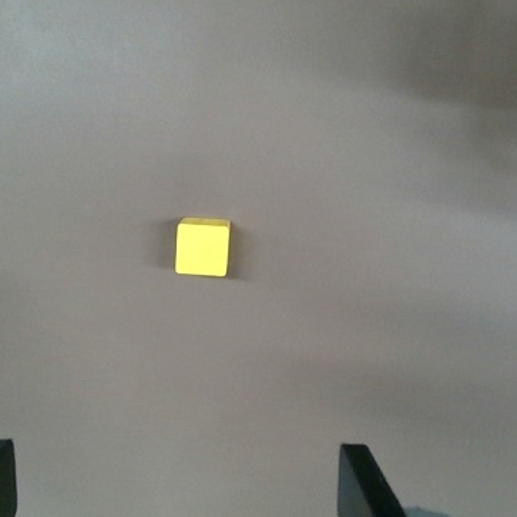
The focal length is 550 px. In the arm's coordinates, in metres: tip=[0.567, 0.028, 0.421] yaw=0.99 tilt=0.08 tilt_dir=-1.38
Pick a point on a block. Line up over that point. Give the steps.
Block: at (201, 247)
Spot straight below the gripper: (226, 251)
Offset right in the image ≈ -0.025 m
Offset up in the image ≈ 0.005 m
Image right, in the arm's axes = (cos(yaw), sin(yaw)) = (cos(0.99), sin(0.99)) = (0.549, 0.836)
Image up, in the arm's axes = (-sin(yaw), cos(yaw)) = (-0.836, 0.549)
Move = offset right × image right + offset up × image up = -0.025 × (0.549, 0.836) + 0.005 × (-0.836, 0.549) = (-0.018, -0.018) m
Goal = tip + move = (0.567, 0.028) + (-0.018, -0.018) = (0.549, 0.010) m
Distance to move = √((-0.018)² + (-0.018)²) = 0.025 m
Lined up already (within 0.02 m)? 0.025 ≥ 0.02, so no
